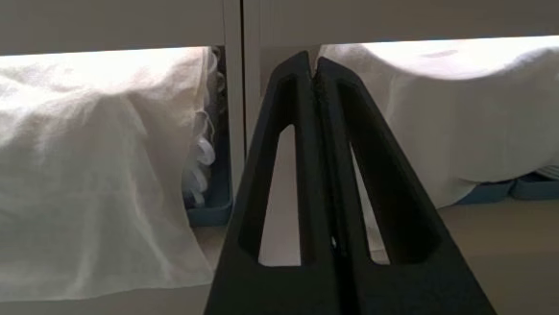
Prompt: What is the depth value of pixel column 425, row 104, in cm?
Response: 80.7 centimetres from the camera.

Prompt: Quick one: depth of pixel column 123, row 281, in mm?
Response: Maybe 859 millimetres.

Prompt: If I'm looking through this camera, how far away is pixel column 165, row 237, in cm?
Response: 84.5 centimetres from the camera.

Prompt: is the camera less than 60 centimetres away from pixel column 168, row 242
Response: no

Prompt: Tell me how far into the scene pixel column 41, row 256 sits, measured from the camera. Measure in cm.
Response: I'd say 84.8 centimetres.

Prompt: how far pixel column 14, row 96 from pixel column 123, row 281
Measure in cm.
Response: I get 28.7 centimetres.

